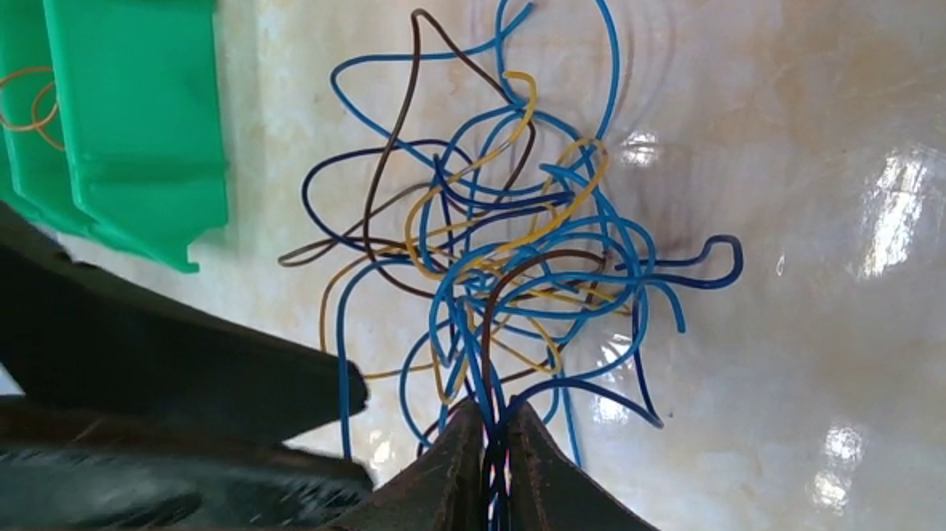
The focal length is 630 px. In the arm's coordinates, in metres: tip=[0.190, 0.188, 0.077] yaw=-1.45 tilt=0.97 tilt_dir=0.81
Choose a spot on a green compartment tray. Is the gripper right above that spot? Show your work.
Green compartment tray: at (112, 10)
Spot straight below the gripper: (643, 364)
Offset right in the picture: about -0.263 m
Offset up in the picture: about 0.142 m
Picture right, in the arm's axes = (cos(yaw), sin(yaw)) = (cos(-1.45), sin(-1.45)) = (0.121, -0.993)
Picture up, in the arm's axes = (-sin(yaw), cos(yaw)) = (0.993, 0.121)
Move = offset right * picture right + offset up * picture up = -0.263 * (0.121, -0.993) + 0.142 * (0.993, 0.121) = (0.109, 0.278) m
New position = tip + move = (0.190, 0.188) + (0.109, 0.278) = (0.299, 0.466) m
Length of the move = sqrt(0.109^2 + 0.278^2) = 0.299 m
Lined up (within 0.02 m)? 0.299 >= 0.02, so no
